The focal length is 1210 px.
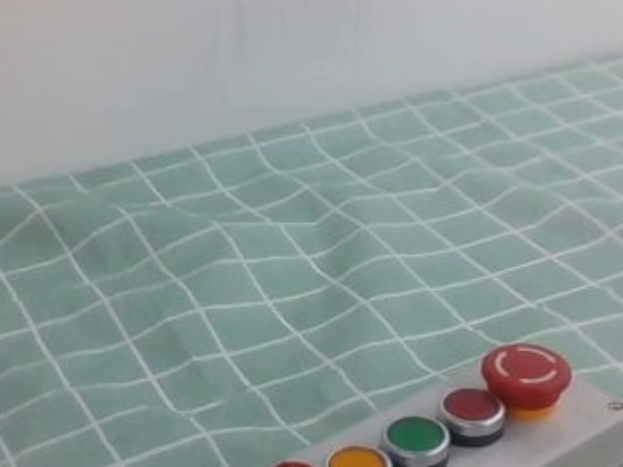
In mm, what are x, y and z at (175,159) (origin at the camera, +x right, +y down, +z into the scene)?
(-101, -55, 905)

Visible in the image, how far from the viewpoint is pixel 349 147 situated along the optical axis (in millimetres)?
925

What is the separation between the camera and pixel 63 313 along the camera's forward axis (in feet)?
2.402

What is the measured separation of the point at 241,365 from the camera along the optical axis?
2.252 ft

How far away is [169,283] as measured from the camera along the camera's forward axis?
2.471 ft

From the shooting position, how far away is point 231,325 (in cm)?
71.7

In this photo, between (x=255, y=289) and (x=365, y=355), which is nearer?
(x=365, y=355)

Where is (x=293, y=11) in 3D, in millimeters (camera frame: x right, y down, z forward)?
(-14, -163, 914)

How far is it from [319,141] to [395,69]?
0.098 meters

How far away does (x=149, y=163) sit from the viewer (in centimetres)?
90.3

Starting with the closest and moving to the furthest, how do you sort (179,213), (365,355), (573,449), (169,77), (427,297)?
1. (573,449)
2. (365,355)
3. (427,297)
4. (179,213)
5. (169,77)

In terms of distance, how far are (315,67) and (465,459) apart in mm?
489

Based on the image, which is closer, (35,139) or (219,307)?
(219,307)

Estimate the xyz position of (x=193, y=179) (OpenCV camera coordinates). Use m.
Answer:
(-0.086, -0.039, 0.881)

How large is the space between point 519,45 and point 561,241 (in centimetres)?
28.0

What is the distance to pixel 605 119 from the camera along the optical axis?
96.1cm

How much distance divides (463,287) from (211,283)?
15.6 centimetres

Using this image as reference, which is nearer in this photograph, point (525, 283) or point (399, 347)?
point (399, 347)

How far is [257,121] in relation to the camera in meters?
0.943

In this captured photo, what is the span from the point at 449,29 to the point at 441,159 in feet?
0.448

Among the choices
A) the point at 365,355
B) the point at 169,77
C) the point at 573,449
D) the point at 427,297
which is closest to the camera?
the point at 573,449

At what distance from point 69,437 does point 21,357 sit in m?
0.086

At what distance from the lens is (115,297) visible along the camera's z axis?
74.5 cm
